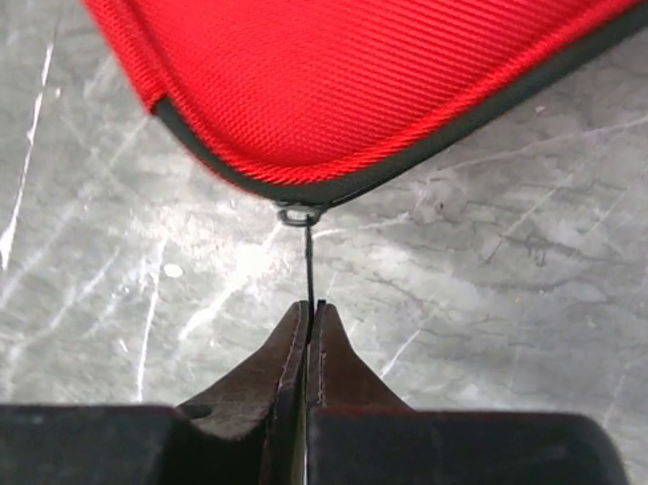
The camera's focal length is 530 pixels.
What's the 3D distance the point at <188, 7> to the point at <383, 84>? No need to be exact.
Taking depth into account, the point at <188, 7> and the point at <383, 84> are 5 cm apart.
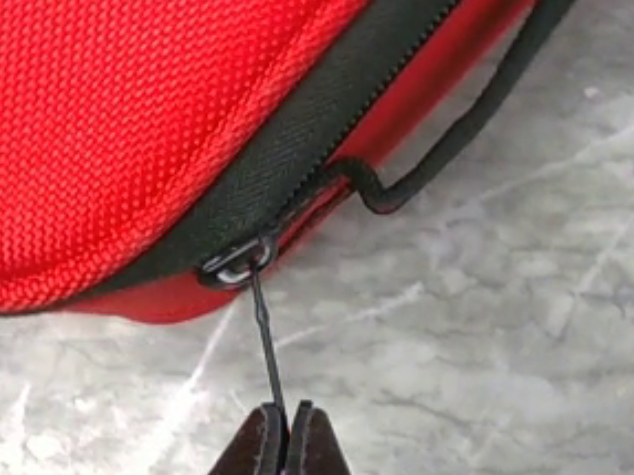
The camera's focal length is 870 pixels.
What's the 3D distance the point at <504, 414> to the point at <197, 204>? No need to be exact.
Taking depth into account, the point at <504, 414> and the point at <197, 204> are 13 cm apart.
